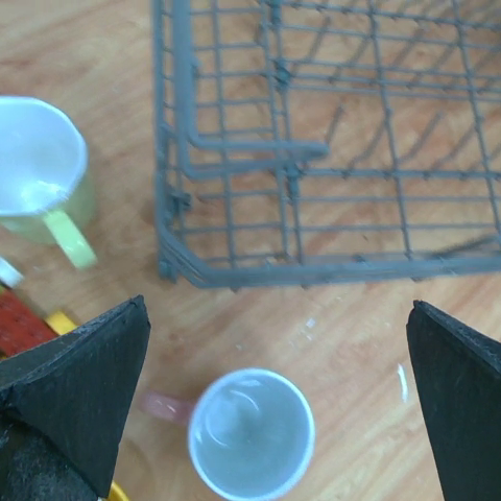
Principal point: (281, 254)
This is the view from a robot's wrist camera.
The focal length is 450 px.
In the camera frame (x right, y down, z forward), what are the coordinates of the mug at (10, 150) if the origin is placed at the point where the gripper's fingertips meet? Use meters. (-0.195, -0.093, 0.176)
